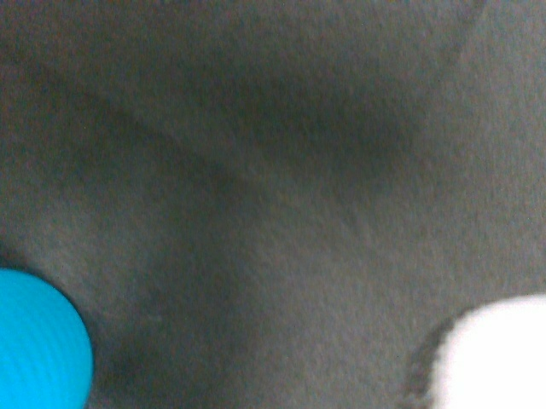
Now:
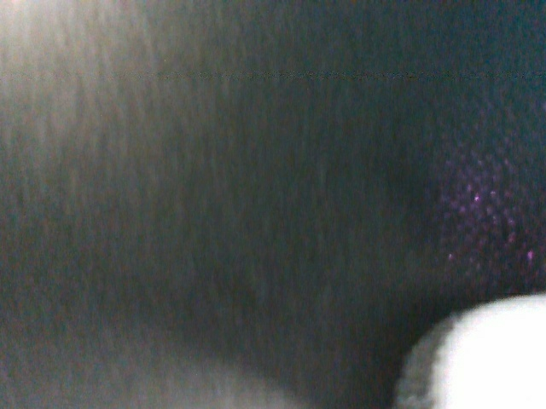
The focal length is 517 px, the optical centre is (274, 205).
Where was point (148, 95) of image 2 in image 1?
out of view
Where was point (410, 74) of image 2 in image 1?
out of view
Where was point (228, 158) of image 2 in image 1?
out of view
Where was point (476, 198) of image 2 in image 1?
out of view
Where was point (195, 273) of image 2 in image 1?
out of view
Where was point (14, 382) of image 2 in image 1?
out of view
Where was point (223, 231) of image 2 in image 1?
out of view
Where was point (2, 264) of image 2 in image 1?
out of view
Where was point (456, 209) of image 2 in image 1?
out of view
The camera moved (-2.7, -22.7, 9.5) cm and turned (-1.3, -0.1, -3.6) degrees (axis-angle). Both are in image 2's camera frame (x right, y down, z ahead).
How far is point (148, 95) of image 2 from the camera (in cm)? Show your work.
Same point in image 1: out of view, so can't triangulate
Estimated depth ≈ 6.9 cm
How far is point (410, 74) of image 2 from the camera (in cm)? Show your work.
Same point in image 1: out of view, so can't triangulate
Estimated depth ≈ 6.8 cm
